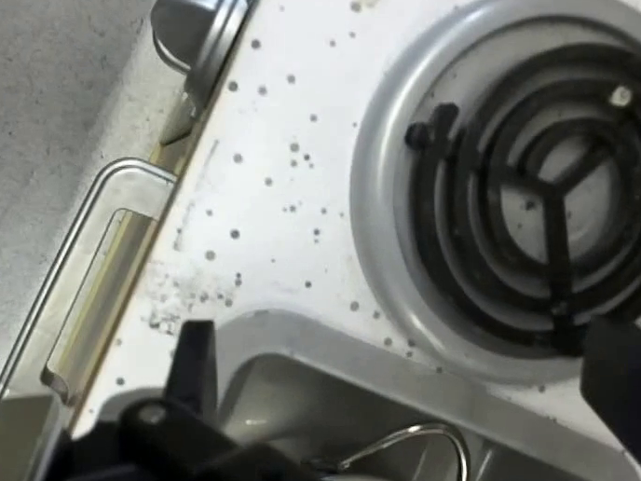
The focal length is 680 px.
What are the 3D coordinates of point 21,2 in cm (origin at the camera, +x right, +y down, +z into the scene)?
(-31.6, -25.2, 71.6)

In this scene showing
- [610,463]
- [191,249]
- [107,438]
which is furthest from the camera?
[610,463]

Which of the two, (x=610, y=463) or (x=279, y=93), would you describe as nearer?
(x=279, y=93)

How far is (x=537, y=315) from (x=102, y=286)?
219mm

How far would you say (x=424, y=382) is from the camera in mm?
247

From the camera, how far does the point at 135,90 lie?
2.537 feet

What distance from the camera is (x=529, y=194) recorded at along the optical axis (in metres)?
0.240

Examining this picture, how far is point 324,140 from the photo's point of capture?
231 mm

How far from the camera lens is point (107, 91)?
2.505ft

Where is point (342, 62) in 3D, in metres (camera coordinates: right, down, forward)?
(0.007, -0.059, 0.230)

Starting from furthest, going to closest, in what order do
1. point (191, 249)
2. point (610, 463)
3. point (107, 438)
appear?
point (610, 463), point (191, 249), point (107, 438)

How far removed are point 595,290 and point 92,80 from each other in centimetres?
64.9

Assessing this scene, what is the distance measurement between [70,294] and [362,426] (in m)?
0.183

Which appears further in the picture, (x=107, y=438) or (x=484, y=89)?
(x=484, y=89)

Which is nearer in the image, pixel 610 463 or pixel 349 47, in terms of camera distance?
pixel 349 47

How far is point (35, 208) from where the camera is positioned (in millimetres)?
749

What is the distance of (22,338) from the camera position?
13.91 inches

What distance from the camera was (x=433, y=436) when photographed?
261 millimetres

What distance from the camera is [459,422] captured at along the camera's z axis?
24.7cm

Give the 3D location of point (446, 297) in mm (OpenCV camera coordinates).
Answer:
(44, 20, 241)

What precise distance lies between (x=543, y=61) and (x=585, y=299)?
83mm

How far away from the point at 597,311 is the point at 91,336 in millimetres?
241

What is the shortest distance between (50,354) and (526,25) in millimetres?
276
